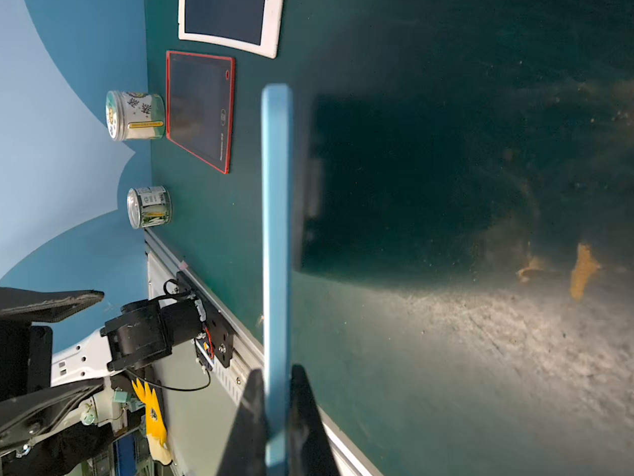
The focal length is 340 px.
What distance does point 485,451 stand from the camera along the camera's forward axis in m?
0.269

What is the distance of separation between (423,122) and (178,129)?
436mm

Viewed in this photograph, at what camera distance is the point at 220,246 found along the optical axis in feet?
1.640

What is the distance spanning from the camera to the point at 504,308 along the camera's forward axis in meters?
0.239

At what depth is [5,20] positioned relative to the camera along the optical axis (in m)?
0.470

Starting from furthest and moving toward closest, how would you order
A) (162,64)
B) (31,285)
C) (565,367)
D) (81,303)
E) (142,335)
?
(31,285), (162,64), (142,335), (81,303), (565,367)

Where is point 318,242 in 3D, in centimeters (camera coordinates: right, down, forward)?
(-0.1, 0.2, 34.7)

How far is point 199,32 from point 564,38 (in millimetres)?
422

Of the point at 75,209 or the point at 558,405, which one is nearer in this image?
the point at 558,405

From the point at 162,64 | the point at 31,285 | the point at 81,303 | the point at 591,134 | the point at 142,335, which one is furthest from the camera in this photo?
the point at 31,285

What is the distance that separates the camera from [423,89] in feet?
0.801

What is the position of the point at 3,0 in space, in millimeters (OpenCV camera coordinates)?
(-518, -365, 459)

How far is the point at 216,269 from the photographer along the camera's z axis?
519 millimetres

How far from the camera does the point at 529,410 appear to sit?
0.242 metres

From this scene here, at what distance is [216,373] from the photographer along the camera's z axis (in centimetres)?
57.9

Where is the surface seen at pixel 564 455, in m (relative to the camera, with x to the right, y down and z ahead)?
(0.142, 0.117, 0.236)

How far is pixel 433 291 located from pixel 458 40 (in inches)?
6.35

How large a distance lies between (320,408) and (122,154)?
60.4 cm

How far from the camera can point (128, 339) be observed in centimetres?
47.0

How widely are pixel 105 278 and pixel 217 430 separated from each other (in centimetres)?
40.4

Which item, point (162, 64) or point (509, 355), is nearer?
point (509, 355)

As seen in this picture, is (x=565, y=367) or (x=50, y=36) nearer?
(x=565, y=367)

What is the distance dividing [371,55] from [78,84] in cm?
60.0
